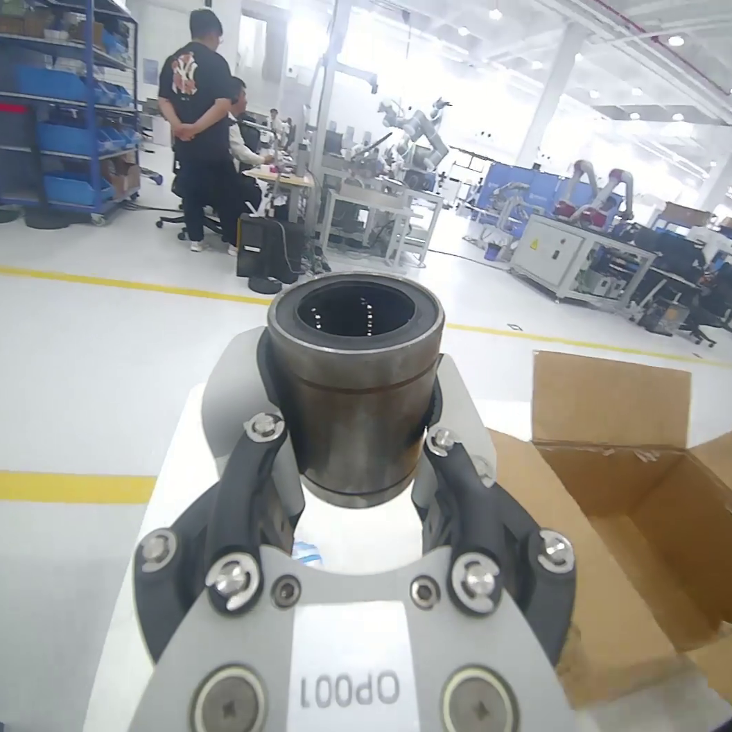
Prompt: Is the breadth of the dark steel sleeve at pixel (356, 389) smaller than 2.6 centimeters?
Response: No.

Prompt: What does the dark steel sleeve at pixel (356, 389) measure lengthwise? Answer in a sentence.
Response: I'd say 8.0 centimeters.

